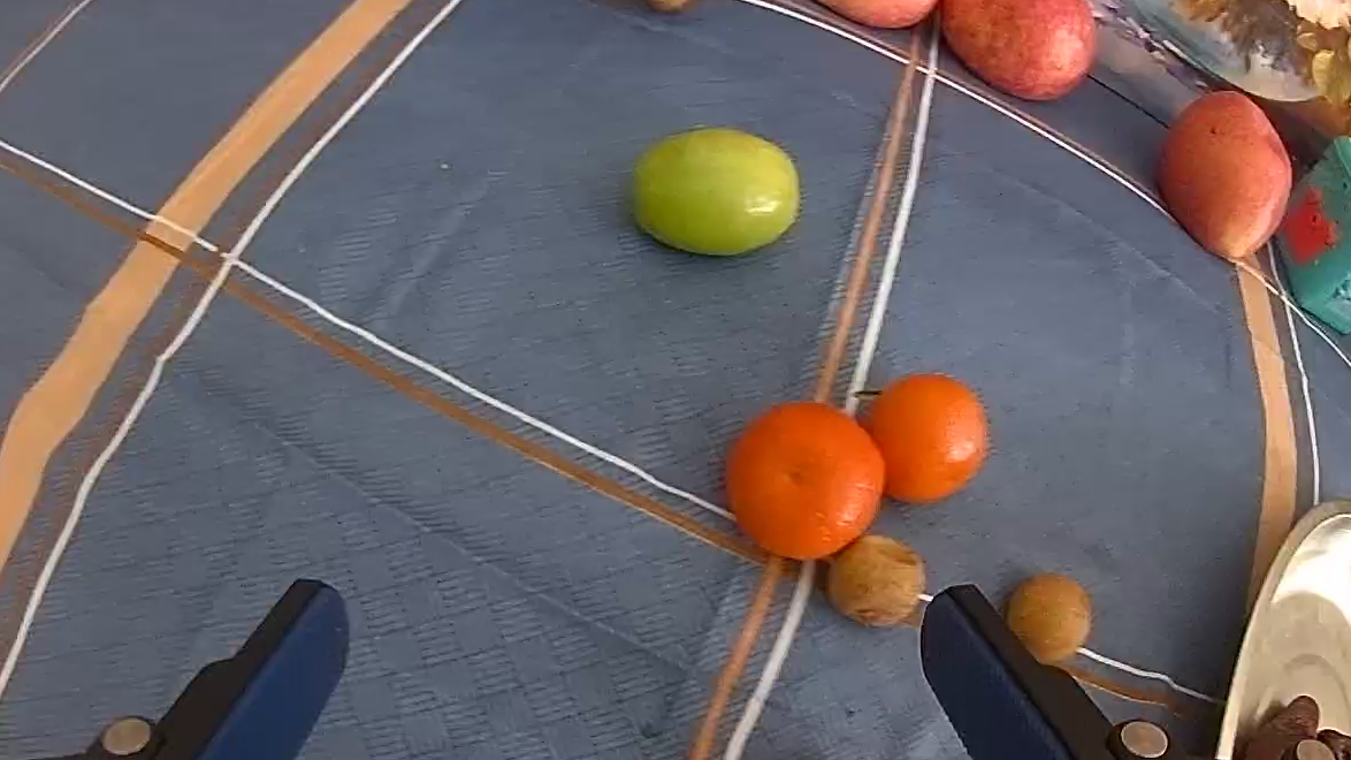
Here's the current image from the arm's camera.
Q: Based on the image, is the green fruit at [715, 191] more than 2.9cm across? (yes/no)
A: Yes
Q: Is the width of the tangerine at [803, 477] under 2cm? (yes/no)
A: No
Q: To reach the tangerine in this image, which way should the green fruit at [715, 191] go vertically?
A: down
